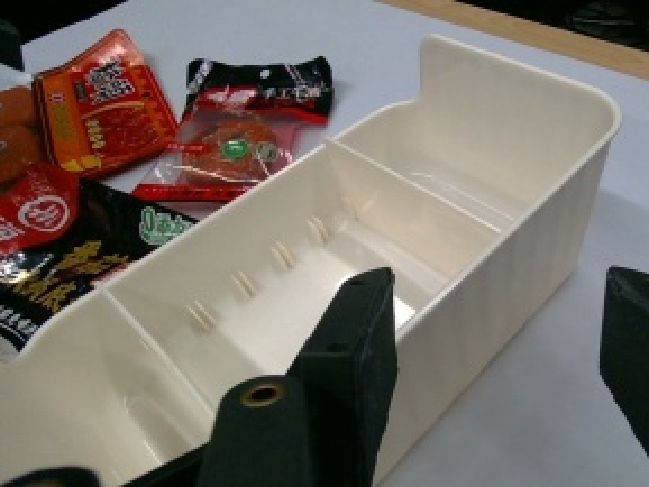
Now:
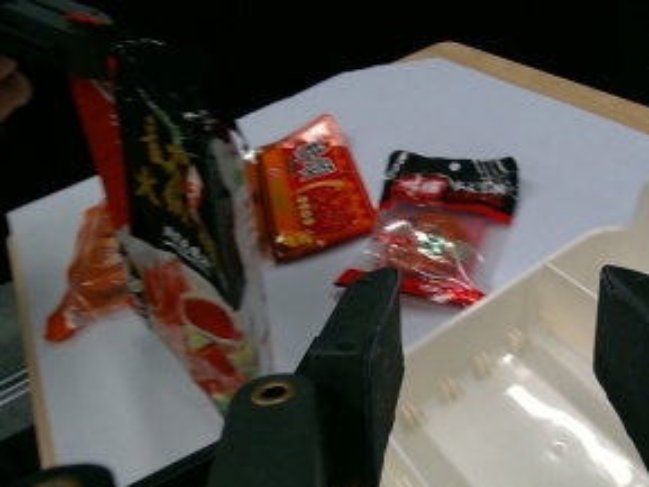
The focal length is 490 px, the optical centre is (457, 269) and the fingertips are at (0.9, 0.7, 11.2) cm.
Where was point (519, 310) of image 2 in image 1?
[314, 198]
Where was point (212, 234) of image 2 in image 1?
out of view
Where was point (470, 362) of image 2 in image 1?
[267, 255]
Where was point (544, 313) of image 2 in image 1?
[346, 199]
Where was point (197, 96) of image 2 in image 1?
out of view
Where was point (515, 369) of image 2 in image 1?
[320, 259]
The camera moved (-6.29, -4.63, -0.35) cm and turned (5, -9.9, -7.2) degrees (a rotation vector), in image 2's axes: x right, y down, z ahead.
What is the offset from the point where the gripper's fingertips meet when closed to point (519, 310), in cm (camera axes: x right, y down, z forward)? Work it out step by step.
Match in image 1: (314, 198)
Lens distortion: small
With the camera's turn undone = (314, 198) rotated by (-5, 9.9, 7.2) degrees = (410, 231)
Parallax in x = 410 − 519 = -109 px
Pixels from centre = 410 − 457 = -47 px
Depth = (focal length × move right − pixels from centre × move ahead) ÷ parallax = (490 × (-6.29) − (-47) × (-0.35)) ÷ (-109) = (-3082.1 − 16.45) ÷ (-109) = -3098.55 ÷ (-109) = 28.4 cm
Right of the camera = (x − centre x) × depth ÷ focal length = (519 − 457) × 28.4 ÷ 490 = 3.6 cm
Down from the camera = (y − centre y) × depth ÷ focal length = (310 − 269) × 28.4 ÷ 490 = 2.4 cm
From the fingertips = (right, down, depth) − fingertips = (3.6, 2.4, 28.4) − (0.9, 0.7, 11.2) = (2.7, 1.7, 17.2) cm
Between the fingers? no
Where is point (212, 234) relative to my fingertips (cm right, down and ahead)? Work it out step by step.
Match in image 1: out of view, so can't triangulate
Depth ≈ 20.5 cm
Right of the camera = (x − centre x) × depth ÷ focal length = (212 − 457) × 20.5 ÷ 490 = -10.2 cm
Down from the camera = (y − centre y) × depth ÷ focal length = (234 − 269) × 20.5 ÷ 490 = -1.5 cm
From the fingertips = (right, down, depth) − fingertips = (-10.2, -1.5, 20.5) − (0.9, 0.7, 11.2) = (-11.1, -2.2, 9.3) cm
Between the fingers? no
